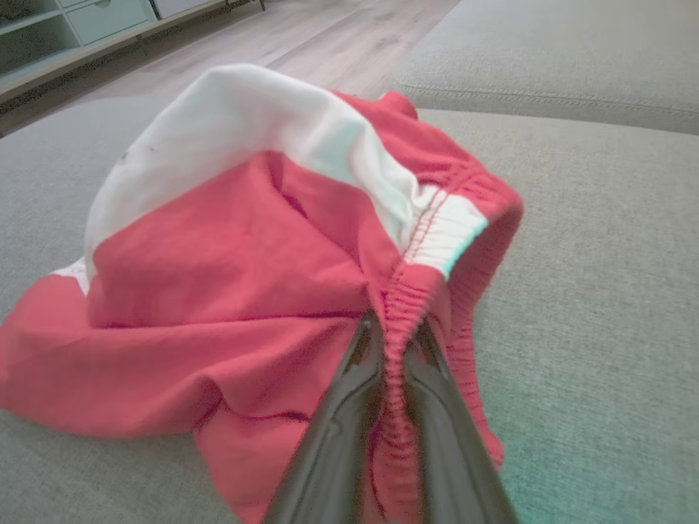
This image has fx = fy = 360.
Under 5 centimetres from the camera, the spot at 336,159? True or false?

false

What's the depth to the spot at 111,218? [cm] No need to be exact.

Roughly 13 centimetres from the viewpoint.

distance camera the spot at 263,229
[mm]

I'd say 115 millimetres.

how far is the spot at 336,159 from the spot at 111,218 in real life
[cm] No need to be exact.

Roughly 8 centimetres in a straight line.

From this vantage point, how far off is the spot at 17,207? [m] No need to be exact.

0.31 metres or so.

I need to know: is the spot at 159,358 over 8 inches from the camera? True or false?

false

